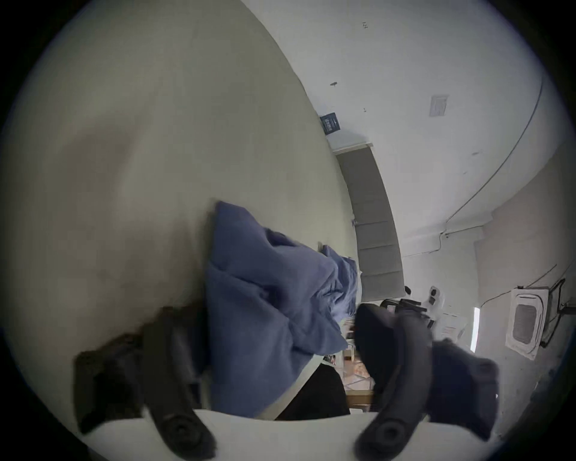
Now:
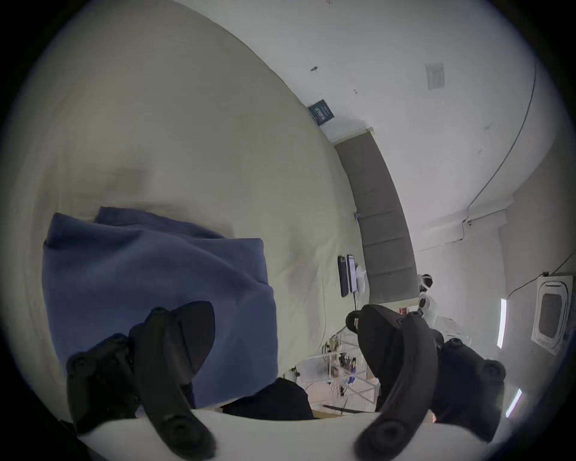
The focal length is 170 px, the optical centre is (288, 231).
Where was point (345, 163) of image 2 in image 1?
[345, 173]
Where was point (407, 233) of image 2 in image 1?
[396, 241]
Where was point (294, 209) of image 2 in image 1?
[328, 216]
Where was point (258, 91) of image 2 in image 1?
[298, 101]
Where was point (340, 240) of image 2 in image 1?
[346, 244]
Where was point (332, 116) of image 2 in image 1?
[338, 128]
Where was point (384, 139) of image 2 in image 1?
[380, 154]
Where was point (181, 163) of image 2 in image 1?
[282, 168]
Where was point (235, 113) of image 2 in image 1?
[295, 124]
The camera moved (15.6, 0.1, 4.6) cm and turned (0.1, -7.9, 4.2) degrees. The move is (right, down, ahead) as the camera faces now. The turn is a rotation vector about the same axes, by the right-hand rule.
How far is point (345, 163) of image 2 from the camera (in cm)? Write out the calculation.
Same point in image 1: (345, 173)
Lens distortion: too large to triangulate
Depth by eye ≈ 104.4 cm
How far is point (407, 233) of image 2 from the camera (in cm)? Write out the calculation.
Same point in image 1: (396, 241)
Lens distortion: too large to triangulate
Depth by eye ≈ 77.1 cm
